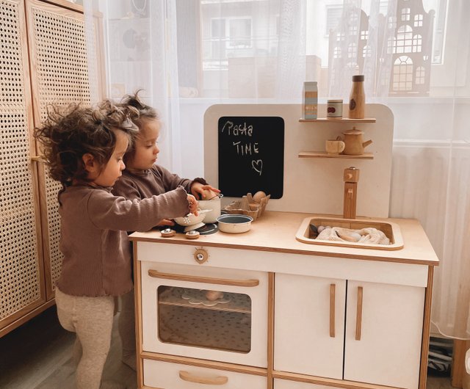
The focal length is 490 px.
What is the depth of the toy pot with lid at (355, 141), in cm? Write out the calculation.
Endpoints: (343, 141), (372, 141)
Physical size: about 9.5 cm
Size in pixels = 372 - 343 = 29 px
Depth = focal length * physical size / size in pixels = 490 * 9.5 / 29 = 160.5 cm
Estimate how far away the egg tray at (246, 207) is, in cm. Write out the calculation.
Endpoints: (222, 209), (265, 209)
Physical size: about 15.1 cm
Size in pixels = 265 - 222 = 43 px
Depth = focal length * physical size / size in pixels = 490 * 15.1 / 43 = 172.1 cm
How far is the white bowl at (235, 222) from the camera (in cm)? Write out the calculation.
Endpoints: (217, 223), (251, 224)
Physical size: about 10.6 cm
Size in pixels = sqrt((251 - 217)^2 + (224 - 223)^2) = 34 px
Depth = focal length * physical size / size in pixels = 490 * 10.6 / 34 = 152.8 cm
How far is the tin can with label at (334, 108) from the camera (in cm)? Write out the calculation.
Endpoints: (335, 99), (335, 118)
Physical size: about 6.3 cm
Size in pixels = 118 - 99 = 19 px
Depth = focal length * physical size / size in pixels = 490 * 6.3 / 19 = 162.5 cm
